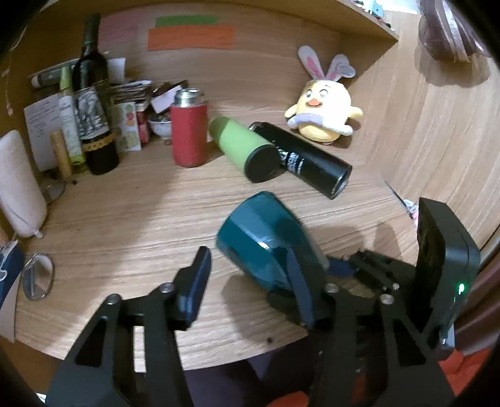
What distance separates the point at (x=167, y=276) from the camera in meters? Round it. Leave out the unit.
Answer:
0.17
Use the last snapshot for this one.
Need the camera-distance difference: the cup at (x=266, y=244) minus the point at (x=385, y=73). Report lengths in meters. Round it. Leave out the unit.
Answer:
-0.16
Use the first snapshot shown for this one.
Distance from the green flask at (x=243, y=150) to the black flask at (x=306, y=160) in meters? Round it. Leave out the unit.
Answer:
0.10
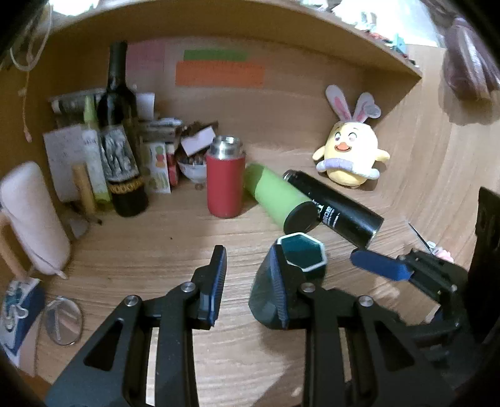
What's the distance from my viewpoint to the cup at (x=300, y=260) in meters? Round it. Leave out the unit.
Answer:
0.17
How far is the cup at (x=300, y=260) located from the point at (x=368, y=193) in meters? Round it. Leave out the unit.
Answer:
0.42
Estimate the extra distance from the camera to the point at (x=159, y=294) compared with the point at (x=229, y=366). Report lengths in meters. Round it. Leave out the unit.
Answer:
0.06
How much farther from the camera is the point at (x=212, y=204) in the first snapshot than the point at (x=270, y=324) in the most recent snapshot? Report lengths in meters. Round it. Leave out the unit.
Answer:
0.09
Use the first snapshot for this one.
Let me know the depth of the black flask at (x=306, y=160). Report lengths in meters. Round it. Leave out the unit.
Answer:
0.29
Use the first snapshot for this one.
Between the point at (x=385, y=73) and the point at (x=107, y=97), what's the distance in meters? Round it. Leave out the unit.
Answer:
0.59
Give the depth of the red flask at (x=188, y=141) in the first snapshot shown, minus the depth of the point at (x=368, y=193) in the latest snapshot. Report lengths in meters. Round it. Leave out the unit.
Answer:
-0.18
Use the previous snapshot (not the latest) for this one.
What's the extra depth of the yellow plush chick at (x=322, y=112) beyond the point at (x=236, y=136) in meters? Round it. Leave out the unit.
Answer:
0.10
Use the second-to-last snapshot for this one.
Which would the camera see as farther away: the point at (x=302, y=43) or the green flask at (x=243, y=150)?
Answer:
point at (x=302, y=43)
